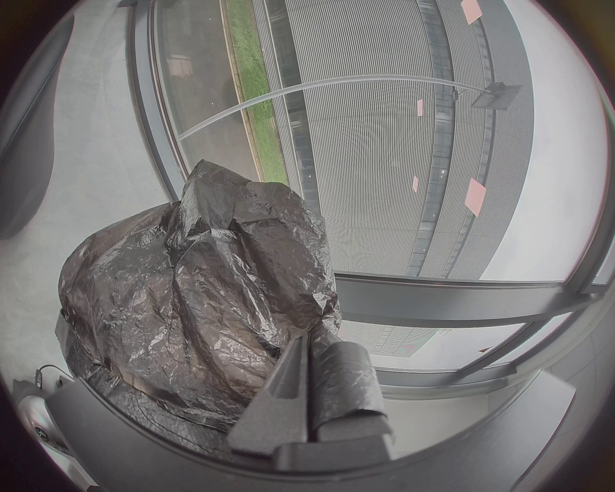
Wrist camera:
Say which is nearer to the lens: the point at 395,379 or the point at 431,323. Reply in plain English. Going with the point at 431,323.
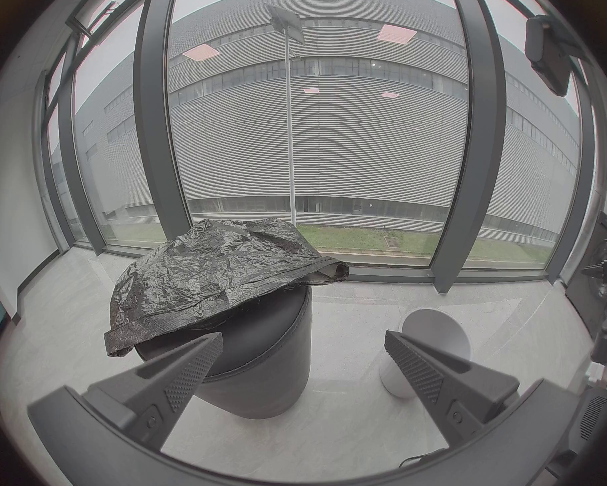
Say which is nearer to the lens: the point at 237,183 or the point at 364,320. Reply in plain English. Going with the point at 364,320.
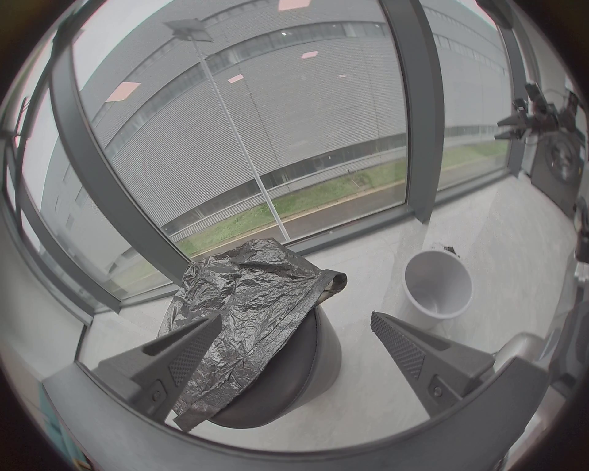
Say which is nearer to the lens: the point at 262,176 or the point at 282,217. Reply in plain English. Going with the point at 262,176.
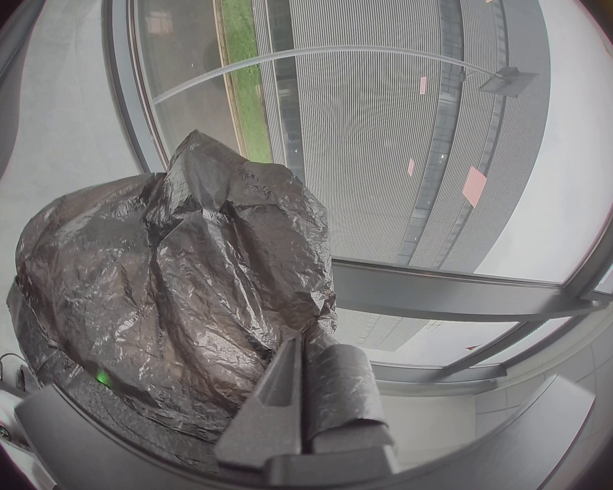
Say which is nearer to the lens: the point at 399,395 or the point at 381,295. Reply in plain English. Going with the point at 381,295.
